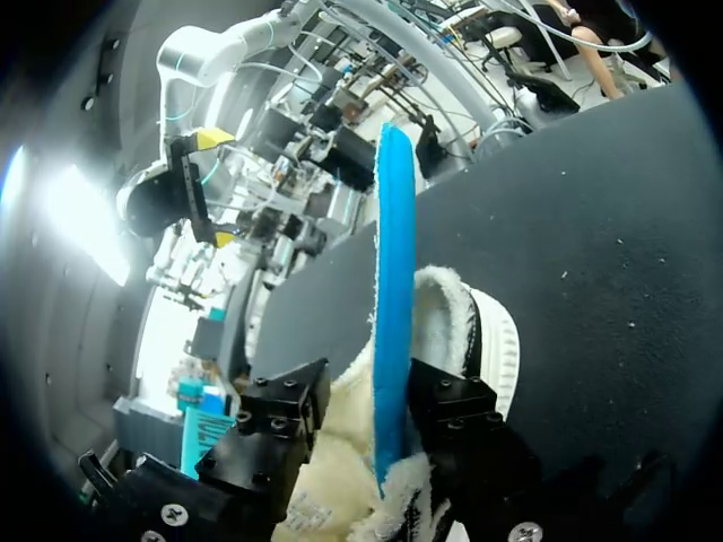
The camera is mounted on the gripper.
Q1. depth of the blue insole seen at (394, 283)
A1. The blue insole seen at (394, 283) sits about 85 millimeters away.

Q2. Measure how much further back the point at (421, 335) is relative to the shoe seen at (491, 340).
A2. 28 millimeters behind.

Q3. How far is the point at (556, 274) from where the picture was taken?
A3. About 110 millimeters.

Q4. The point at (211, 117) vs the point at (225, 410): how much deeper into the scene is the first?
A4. The point at (211, 117) is 1767 millimeters farther back.

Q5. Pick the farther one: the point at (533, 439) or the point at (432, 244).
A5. My answer is the point at (432, 244).

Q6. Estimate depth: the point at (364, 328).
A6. It's 239 millimeters away.

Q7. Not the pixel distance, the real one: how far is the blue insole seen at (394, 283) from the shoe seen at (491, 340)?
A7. It's about 66 millimeters.

